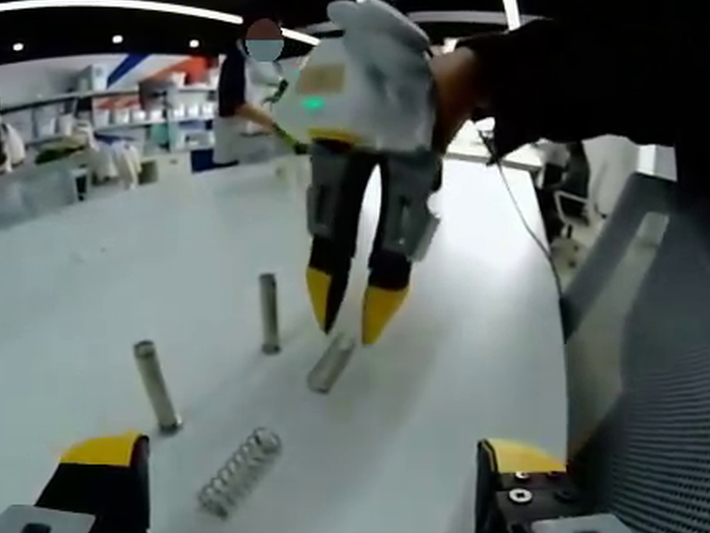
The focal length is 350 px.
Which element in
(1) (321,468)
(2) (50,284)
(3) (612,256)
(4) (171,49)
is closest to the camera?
(1) (321,468)

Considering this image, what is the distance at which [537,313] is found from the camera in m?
0.326

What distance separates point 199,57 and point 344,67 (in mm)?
5513

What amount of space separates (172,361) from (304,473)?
13.6 cm

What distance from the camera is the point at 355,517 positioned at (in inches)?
5.27

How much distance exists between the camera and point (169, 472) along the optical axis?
14.2 cm

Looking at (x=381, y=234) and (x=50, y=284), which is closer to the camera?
(x=381, y=234)

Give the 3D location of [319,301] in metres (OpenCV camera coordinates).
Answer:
(-0.024, 0.024, 0.239)

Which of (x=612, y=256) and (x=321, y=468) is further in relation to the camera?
(x=612, y=256)

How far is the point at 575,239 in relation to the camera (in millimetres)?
3103

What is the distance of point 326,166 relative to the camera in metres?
0.220

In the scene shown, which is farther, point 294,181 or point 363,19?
point 294,181

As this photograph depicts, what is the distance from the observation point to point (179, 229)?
1.796 feet

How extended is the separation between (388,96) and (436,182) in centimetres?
7.0

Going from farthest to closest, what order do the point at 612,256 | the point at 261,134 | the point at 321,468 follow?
the point at 261,134, the point at 612,256, the point at 321,468

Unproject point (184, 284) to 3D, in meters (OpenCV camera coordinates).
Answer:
(-0.183, 0.019, 0.350)

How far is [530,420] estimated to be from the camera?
0.638 feet

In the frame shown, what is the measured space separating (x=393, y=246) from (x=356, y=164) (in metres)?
0.057

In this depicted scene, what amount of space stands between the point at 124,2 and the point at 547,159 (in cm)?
456.0

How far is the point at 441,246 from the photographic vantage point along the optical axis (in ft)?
1.647

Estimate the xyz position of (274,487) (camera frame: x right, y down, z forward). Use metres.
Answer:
(-0.037, 0.108, 0.146)

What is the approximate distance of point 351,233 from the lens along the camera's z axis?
0.768 feet

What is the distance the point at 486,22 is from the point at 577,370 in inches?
189.70
